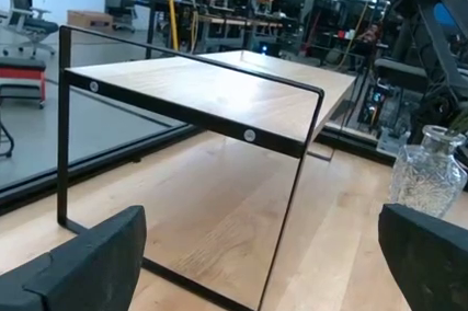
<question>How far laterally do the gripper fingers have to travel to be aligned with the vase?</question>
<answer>20.6 cm right</answer>
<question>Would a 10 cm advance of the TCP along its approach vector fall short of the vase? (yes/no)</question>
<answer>yes</answer>
